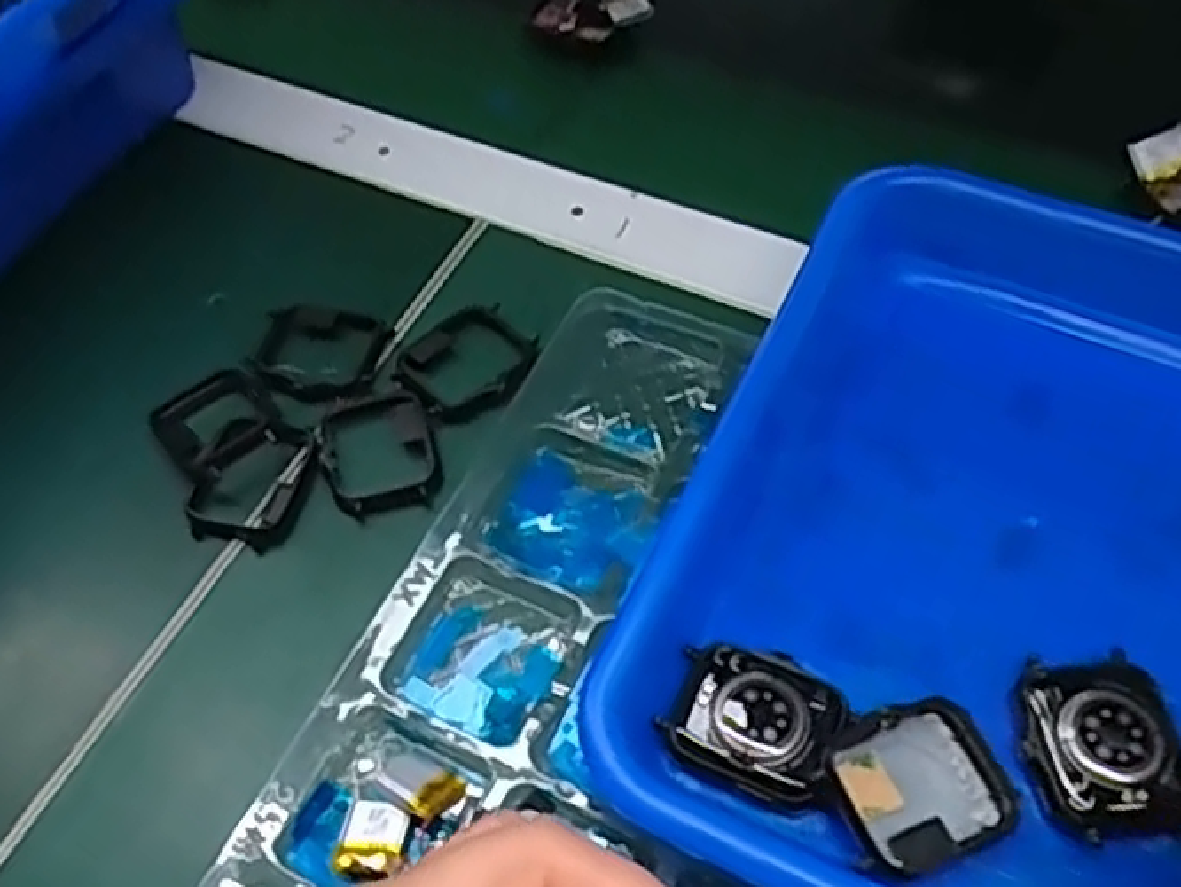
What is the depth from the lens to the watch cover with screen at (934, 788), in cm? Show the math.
Edges: (872, 713), (952, 865)
Actual size parallel to the image plane ≈ 4.2 cm
Apparent size = sqrt((952 - 872)^2 + (865 - 713)^2) = 172 px
Focal length ≈ 1090 px
Distance = focal length * actual size / apparent size = 1090 * 4.2 / 172 = 26.6 cm
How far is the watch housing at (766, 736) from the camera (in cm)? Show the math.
Edges: (661, 720), (825, 782)
Actual size parallel to the image plane ≈ 4.5 cm
Apparent size = sqrt((825 - 661)^2 + (782 - 720)^2) = 175 px
Distance = focal length * actual size / apparent size = 1090 * 4.5 / 175 = 28.0 cm
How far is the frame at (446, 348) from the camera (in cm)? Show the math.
Edges: (511, 324), (429, 414)
Actual size parallel to the image plane ≈ 4.2 cm
Apparent size = sqrt((511 - 429)^2 + (414 - 324)^2) = 122 px
Distance = focal length * actual size / apparent size = 1090 * 4.2 / 122 = 37.5 cm
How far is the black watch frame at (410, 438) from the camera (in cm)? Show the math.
Edges: (319, 467), (436, 438)
Actual size parallel to the image plane ≈ 4.0 cm
Apparent size = sqrt((436 - 319)^2 + (467 - 438)^2) = 121 px
Distance = focal length * actual size / apparent size = 1090 * 4.0 / 121 = 36.0 cm
